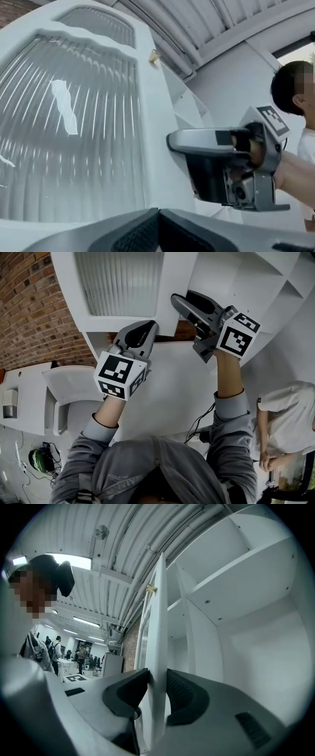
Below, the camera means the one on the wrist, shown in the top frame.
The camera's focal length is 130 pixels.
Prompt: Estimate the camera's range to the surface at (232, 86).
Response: 1.209 meters

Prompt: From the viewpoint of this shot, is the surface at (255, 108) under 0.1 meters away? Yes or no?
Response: no

